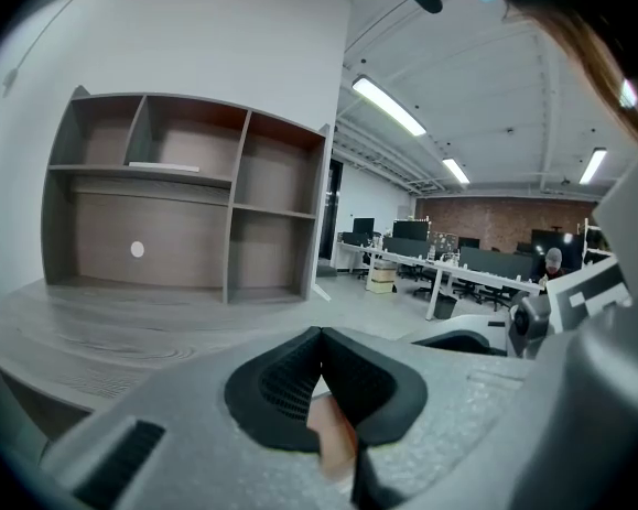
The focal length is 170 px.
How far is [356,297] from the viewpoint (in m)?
2.684

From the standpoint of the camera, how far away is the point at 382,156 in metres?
3.396

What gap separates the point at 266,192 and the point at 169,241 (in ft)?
1.186

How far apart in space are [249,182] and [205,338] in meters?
0.473

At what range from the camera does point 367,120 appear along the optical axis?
7.322 feet

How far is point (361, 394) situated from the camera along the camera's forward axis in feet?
0.232

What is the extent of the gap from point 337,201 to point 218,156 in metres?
3.629

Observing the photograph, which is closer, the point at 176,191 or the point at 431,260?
the point at 176,191

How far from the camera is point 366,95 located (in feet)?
4.201

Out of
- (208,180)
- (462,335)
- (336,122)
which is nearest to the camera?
(462,335)

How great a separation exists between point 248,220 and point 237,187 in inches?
4.59

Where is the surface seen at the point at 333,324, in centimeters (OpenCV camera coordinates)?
(3.7, 18.1, 41.3)

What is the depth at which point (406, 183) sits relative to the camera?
4.317m

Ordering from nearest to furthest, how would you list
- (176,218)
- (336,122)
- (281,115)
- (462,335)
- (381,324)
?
(462,335) < (176,218) < (281,115) < (381,324) < (336,122)

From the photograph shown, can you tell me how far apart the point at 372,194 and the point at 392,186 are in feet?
2.948

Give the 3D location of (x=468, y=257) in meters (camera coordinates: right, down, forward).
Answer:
(1.747, 0.044, 1.544)

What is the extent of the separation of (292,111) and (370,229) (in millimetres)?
2902

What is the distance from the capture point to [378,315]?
2100 millimetres

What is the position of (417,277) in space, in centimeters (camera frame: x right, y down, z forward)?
(283.1, 66.0, 437.4)

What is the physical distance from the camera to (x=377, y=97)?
1.279 meters

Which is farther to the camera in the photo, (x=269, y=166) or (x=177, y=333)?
(x=269, y=166)

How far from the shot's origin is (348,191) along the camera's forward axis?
3.921 meters

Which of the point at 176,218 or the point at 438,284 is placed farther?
the point at 438,284
